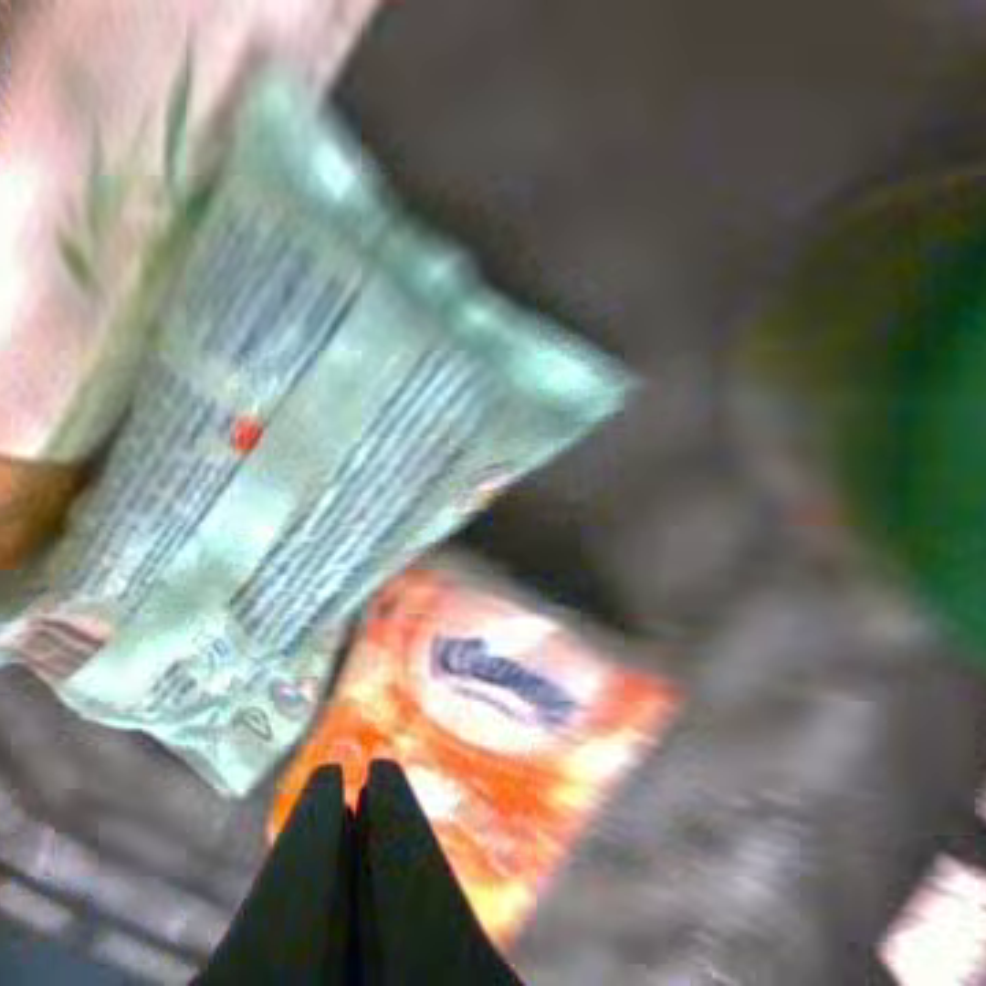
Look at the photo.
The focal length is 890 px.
Q1. Suppose the orange packet located at (513, 716) leans over sideways onto the pale green packet located at (283, 466). Which side of the orange packet located at (513, 716) should be propped, left or right, camera's view? Return JSON.
A1. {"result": "left"}

Q2. If the pale green packet located at (283, 466) is handed over to where the orange packet located at (513, 716) sits, which way does it travel in the image, left or right? Return JSON.
A2. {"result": "right"}

Q3. If this picture were rotated 90 degrees clockwise, which of the pale green packet located at (283, 466) or the orange packet located at (513, 716) would be further left? Return JSON.
A3. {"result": "the orange packet"}

